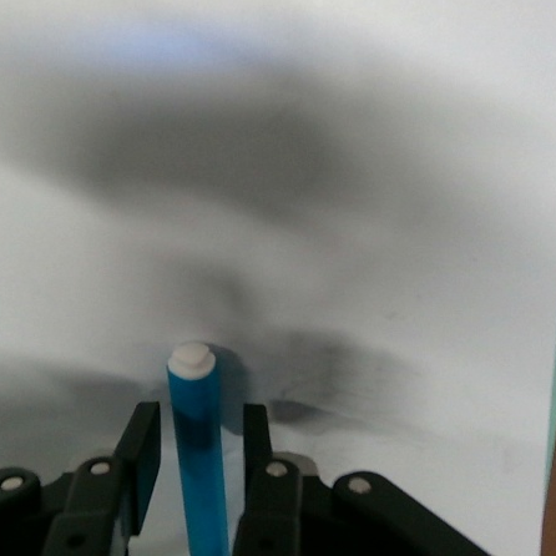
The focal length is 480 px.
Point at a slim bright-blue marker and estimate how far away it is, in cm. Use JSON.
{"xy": [197, 450], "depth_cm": 15.8}
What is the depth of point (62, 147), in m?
0.139
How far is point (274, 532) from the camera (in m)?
0.089
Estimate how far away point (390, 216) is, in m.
0.142
